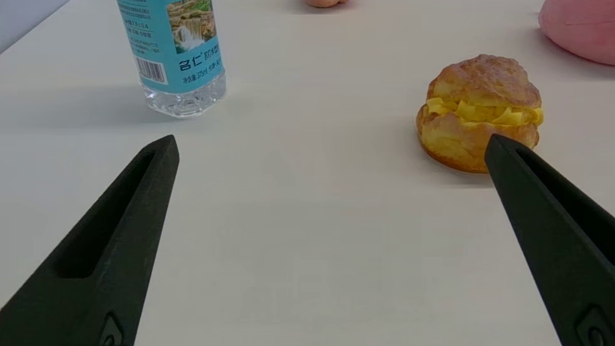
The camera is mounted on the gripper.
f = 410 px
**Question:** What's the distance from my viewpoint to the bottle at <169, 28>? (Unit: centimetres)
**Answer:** Around 27 cm

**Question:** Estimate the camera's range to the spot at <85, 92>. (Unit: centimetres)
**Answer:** Around 35 cm

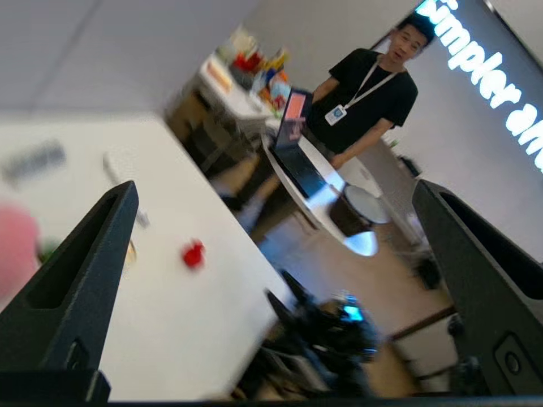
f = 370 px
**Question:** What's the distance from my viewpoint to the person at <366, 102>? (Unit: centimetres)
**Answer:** Around 187 cm

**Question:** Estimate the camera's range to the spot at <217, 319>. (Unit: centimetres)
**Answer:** Around 69 cm

